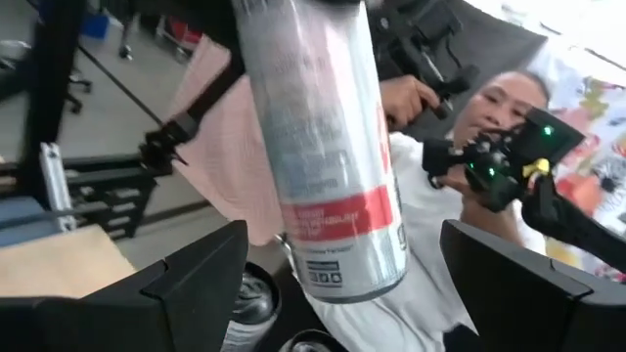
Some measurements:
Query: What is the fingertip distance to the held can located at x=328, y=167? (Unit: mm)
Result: Approx. 30 mm.
